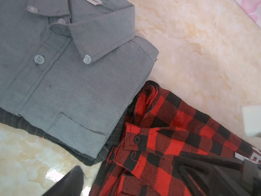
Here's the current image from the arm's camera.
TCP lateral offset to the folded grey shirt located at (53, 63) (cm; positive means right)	-12.8
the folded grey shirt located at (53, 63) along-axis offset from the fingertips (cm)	12.8
